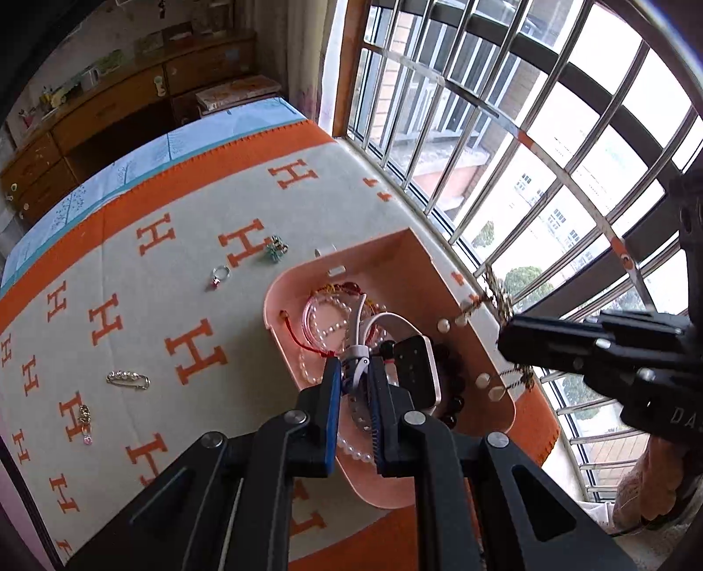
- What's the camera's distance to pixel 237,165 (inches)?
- It's about 11.4 in away.
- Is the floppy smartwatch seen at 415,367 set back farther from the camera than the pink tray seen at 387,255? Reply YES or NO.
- NO
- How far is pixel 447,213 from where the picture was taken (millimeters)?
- Estimated at 745 mm.
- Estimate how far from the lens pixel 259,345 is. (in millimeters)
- The depth is 205 mm.
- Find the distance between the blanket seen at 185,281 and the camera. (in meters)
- I'd say 0.217 m.
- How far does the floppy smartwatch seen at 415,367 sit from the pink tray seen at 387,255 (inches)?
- I'd say 4.5 in.
